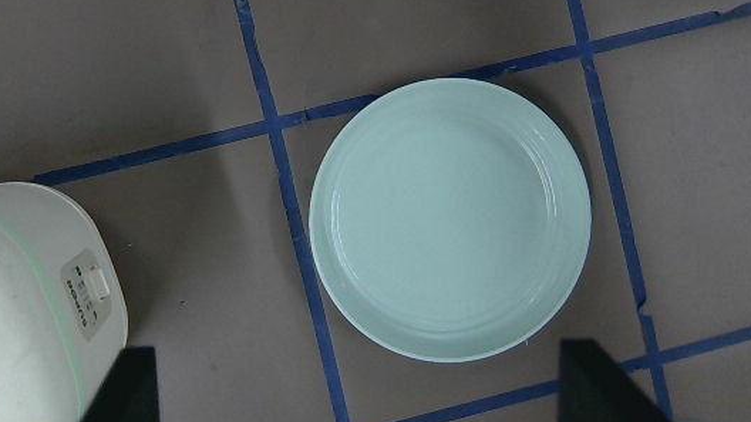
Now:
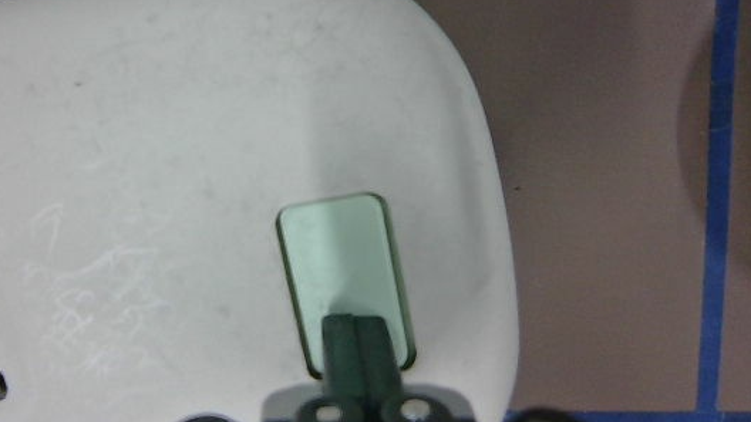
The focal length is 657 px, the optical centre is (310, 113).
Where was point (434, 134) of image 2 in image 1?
out of view
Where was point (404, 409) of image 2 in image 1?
on the gripper
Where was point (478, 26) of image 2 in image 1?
[134, 198]
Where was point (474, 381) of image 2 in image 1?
[30, 411]
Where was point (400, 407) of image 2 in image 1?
on the gripper
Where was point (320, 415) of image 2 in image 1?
on the gripper
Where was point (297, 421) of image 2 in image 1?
on the gripper
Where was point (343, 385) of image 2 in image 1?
on the gripper
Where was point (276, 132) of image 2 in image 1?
out of view
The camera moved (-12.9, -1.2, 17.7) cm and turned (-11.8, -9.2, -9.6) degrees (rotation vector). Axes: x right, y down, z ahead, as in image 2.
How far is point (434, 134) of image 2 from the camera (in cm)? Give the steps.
Match in image 1: out of view, so can't triangulate
Estimated depth ≈ 14.5 cm
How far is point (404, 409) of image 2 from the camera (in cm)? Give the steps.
Match in image 1: it moves with the camera, so can't triangulate
Estimated depth ≈ 11.3 cm
